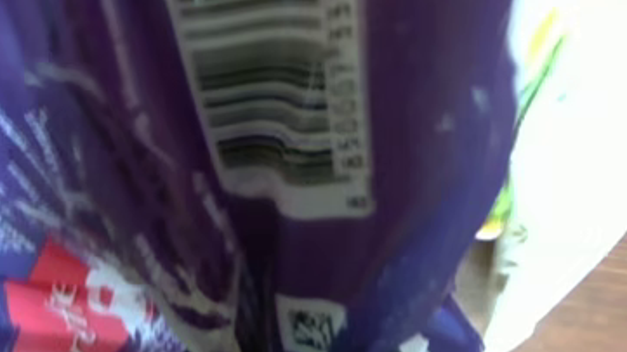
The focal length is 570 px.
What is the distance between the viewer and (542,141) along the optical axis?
0.27 metres

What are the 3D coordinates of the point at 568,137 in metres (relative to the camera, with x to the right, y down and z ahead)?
(0.117, -0.018, 0.267)

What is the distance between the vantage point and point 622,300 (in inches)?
12.87

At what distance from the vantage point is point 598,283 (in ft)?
1.06

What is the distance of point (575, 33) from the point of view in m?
0.25

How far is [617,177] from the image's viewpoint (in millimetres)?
253

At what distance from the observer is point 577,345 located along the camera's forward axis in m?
0.34

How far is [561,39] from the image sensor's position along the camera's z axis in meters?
0.25

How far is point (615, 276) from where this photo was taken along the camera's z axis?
0.32 meters

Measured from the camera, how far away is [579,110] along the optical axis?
10.25 inches
